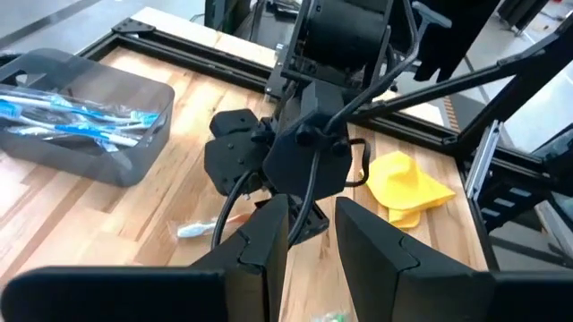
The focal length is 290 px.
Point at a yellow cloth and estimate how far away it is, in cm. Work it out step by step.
Location: (406, 190)
Endpoints: (382, 156), (424, 210)
Size in the image = √((424 - 382)² + (210 - 156)²) = 68 px
Real size ≈ 11.2 cm
Distance = focal length × real size / size in the image = 290 × 11.2 / 68 = 47.8 cm
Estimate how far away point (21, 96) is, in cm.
33.8
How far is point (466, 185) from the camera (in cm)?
55.8
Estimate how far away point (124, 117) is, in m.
0.414
